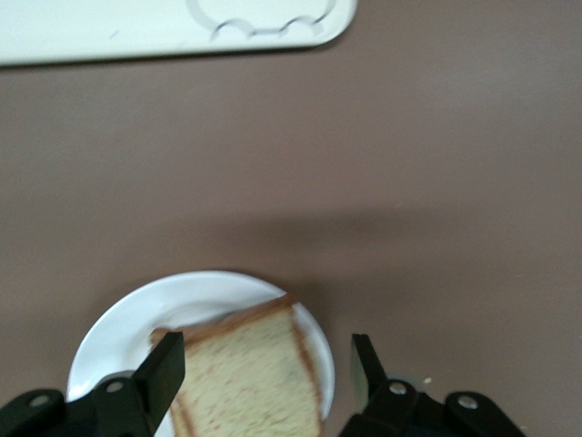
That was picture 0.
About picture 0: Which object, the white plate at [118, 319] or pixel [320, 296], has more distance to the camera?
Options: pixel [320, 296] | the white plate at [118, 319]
pixel [320, 296]

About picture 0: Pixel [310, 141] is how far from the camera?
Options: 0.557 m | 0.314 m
0.314 m

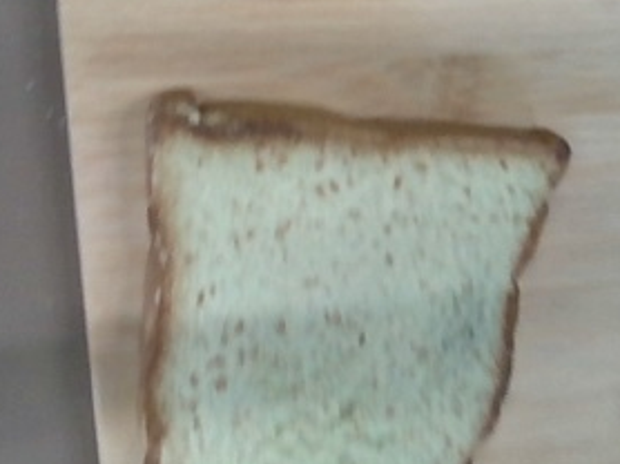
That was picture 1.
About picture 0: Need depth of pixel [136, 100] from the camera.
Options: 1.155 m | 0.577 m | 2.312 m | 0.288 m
0.288 m

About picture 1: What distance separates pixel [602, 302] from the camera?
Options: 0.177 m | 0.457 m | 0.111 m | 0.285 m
0.285 m

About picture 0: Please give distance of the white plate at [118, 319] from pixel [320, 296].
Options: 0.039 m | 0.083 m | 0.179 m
0.179 m

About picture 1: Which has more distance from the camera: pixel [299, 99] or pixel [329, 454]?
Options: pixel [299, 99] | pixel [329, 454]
pixel [329, 454]

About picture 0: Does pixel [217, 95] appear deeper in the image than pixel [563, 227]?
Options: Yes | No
No

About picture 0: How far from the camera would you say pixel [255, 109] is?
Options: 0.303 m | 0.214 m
0.303 m

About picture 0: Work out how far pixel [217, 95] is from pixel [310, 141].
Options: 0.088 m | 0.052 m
0.088 m

